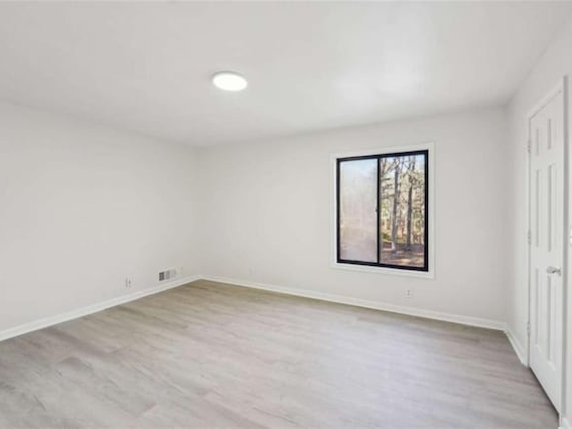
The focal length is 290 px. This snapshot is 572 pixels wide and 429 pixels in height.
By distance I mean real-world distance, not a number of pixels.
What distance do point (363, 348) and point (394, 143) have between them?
2498mm

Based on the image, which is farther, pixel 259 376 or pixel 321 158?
pixel 321 158

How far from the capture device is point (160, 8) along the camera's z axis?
165cm

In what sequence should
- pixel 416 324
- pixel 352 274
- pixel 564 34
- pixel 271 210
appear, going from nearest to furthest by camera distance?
pixel 564 34, pixel 416 324, pixel 352 274, pixel 271 210

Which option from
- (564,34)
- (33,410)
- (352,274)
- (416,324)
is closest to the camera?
(564,34)

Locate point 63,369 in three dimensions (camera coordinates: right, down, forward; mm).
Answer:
(-1886, 1317, 2506)

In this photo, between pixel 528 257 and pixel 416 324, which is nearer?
pixel 528 257

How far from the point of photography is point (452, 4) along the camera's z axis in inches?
61.2

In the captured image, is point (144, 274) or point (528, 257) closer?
point (528, 257)

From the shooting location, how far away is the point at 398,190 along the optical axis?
3774 mm

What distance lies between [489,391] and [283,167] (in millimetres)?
3602

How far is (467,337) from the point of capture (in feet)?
9.54

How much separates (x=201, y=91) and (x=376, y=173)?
7.96ft

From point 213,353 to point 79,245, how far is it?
2.39m

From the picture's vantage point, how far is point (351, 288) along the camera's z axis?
13.1ft

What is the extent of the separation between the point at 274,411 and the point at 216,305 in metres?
2.29

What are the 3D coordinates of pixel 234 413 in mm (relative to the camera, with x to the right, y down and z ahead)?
(-345, 1333, 1931)

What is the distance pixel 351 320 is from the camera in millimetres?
3426

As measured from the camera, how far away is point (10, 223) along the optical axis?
125 inches

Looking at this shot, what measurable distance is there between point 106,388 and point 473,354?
3.12m

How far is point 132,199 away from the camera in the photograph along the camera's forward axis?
435 centimetres

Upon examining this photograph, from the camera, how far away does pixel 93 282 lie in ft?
12.8

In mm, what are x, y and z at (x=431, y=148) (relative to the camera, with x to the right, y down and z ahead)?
(1783, -805, 3433)
